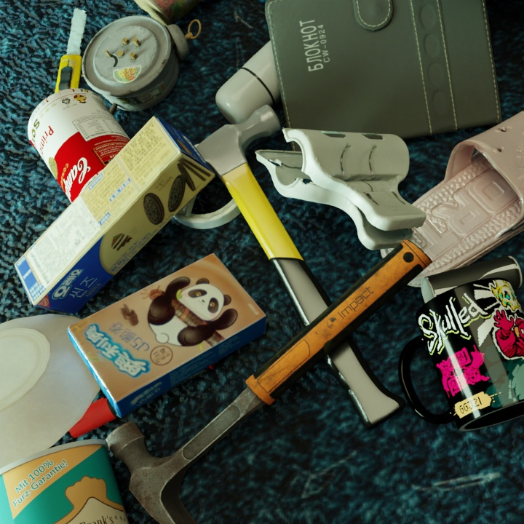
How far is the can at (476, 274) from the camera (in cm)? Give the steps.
Edges: (420, 286), (521, 270)
Real size ≈ 8.9 cm
Size in pixels = √((521 - 420)² + (286 - 270)²) = 102 px
Focal length ≈ 670 px
Distance = focal length · real size / size in pixels = 670 · 8.9 / 102 = 58.5 cm
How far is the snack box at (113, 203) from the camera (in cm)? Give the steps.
Edges: (190, 141), (30, 302)
Real size ≈ 21.4 cm
Size in pixels = √((190 - 30)² + (302 - 141)²) = 227 px
Distance = focal length · real size / size in pixels = 670 · 21.4 / 227 = 63.2 cm
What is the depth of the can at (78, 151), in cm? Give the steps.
Edges: (50, 95), (100, 170)
Real size ≈ 9.3 cm
Size in pixels = √((100 - 50)² + (170 - 95)²) = 90 px
Distance = focal length · real size / size in pixels = 670 · 9.3 / 90 = 69.2 cm
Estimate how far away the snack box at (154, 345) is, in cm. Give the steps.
Edges: (92, 376), (244, 289)
Real size ≈ 15.5 cm
Size in pixels = √((244 - 92)² + (376 - 289)²) = 175 px
Distance = focal length · real size / size in pixels = 670 · 15.5 / 175 = 59.3 cm
